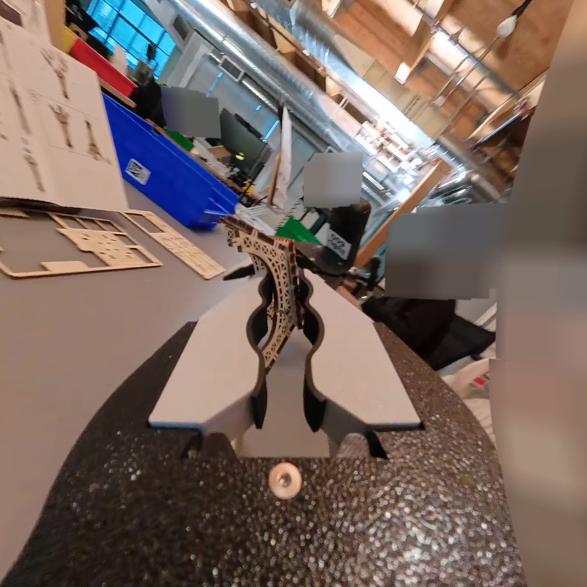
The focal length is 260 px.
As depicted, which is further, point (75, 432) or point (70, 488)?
point (75, 432)

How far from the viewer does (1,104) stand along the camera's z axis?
0.224 m

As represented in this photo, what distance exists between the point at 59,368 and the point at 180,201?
44.4 centimetres

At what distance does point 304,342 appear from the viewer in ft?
1.517

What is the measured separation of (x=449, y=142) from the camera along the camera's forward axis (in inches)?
129.95

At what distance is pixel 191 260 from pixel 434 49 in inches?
172.75

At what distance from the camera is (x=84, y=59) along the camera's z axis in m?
1.536

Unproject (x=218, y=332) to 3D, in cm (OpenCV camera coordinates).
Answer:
(-2.6, 1.4, 9.0)

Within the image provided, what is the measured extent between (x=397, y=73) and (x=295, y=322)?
456.2 centimetres

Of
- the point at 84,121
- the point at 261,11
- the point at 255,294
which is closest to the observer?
the point at 255,294

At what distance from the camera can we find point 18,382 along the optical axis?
0.435 feet

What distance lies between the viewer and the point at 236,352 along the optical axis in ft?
0.270

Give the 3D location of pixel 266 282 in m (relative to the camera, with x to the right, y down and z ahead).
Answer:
(-0.013, -0.005, 0.122)

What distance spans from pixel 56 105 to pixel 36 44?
0.181 ft

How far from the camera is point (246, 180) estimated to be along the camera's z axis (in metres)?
4.735

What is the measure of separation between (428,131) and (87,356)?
4080 mm

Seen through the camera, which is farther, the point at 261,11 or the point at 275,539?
the point at 261,11

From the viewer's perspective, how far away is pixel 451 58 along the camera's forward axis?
319.5cm

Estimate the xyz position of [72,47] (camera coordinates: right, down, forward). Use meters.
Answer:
(-1.230, -1.356, 1.461)

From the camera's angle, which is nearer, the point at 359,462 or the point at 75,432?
the point at 359,462

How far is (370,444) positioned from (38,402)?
167mm

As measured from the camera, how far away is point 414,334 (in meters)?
1.111

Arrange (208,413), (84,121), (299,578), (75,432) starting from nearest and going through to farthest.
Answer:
(299,578) < (208,413) < (75,432) < (84,121)
